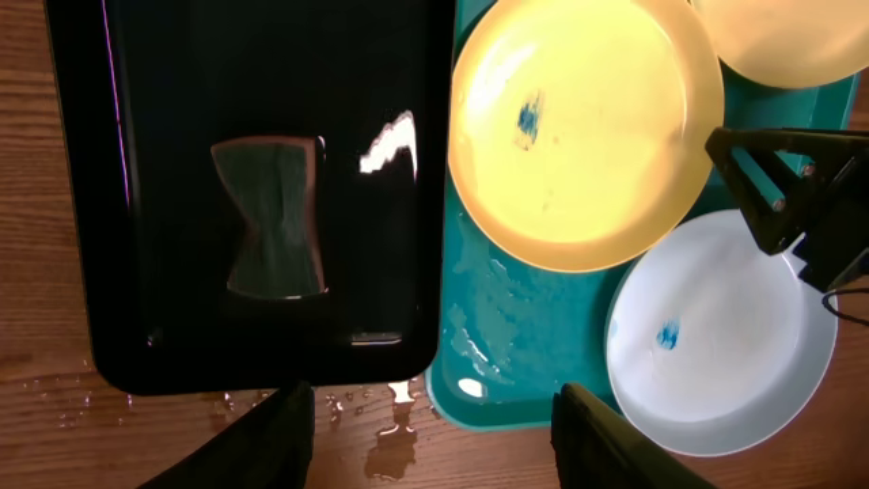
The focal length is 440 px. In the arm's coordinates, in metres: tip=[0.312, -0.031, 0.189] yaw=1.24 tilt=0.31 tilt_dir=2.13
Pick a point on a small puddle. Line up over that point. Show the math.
Small puddle: at (394, 435)
Spot straight below the gripper: (376, 232)
Error right in the picture ≈ 0.010 m
Error up in the picture ≈ -0.153 m
Picture right, in the arm's axes = (cos(yaw), sin(yaw)) = (cos(1.24), sin(1.24)) = (0.325, 0.946)
Picture up, in the arm's axes = (-sin(yaw), cos(yaw)) = (-0.946, 0.325)
Move = error right × picture right + error up × picture up = 0.010 × (0.325, 0.946) + (-0.153) × (-0.946, 0.325) = (0.148, -0.040) m
Goal = tip + move = (0.312, -0.031) + (0.148, -0.040) = (0.460, -0.071) m
Distance to move = √(0.148² + (-0.040)²) = 0.153 m
Lined up to begin with (within 0.02 m)? 0.153 ≥ 0.02, so no
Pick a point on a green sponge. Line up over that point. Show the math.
Green sponge: at (272, 216)
Spot straight below the gripper: (376, 232)
Error right in the picture ≈ -0.058 m
Error up in the picture ≈ 0.016 m
Picture right, in the arm's axes = (cos(yaw), sin(yaw)) = (cos(1.24), sin(1.24)) = (0.325, 0.946)
Picture up, in the arm's axes = (-sin(yaw), cos(yaw)) = (-0.946, 0.325)
Move = error right × picture right + error up × picture up = -0.058 × (0.325, 0.946) + 0.016 × (-0.946, 0.325) = (-0.034, -0.050) m
Goal = tip + move = (0.312, -0.031) + (-0.034, -0.050) = (0.278, -0.081) m
Distance to move = √((-0.034)² + (-0.050)²) = 0.060 m
Lined up to begin with (within 0.02 m)? 0.060 ≥ 0.02, so no
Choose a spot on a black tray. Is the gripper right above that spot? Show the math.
Black tray: at (164, 326)
Spot straight below the gripper: (376, 232)
Error right in the picture ≈ -0.131 m
Error up in the picture ≈ -0.056 m
Picture right, in the arm's axes = (cos(yaw), sin(yaw)) = (cos(1.24), sin(1.24)) = (0.325, 0.946)
Picture up, in the arm's axes = (-sin(yaw), cos(yaw)) = (-0.946, 0.325)
Move = error right × picture right + error up × picture up = -0.131 × (0.325, 0.946) + (-0.056) × (-0.946, 0.325) = (0.010, -0.142) m
Goal = tip + move = (0.312, -0.031) + (0.010, -0.142) = (0.322, -0.173) m
Distance to move = √(0.010² + (-0.142)²) = 0.142 m
Lined up (within 0.02 m)? 0.142 ≥ 0.02, so no
